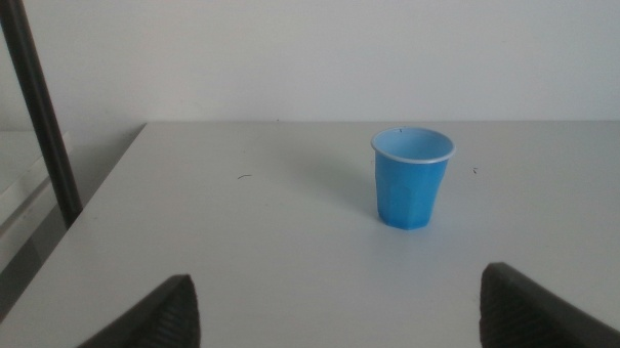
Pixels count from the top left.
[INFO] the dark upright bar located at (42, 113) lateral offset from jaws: left by 24.6 cm
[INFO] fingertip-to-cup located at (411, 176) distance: 26.9 cm
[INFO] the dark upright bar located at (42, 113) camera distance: 39.5 cm
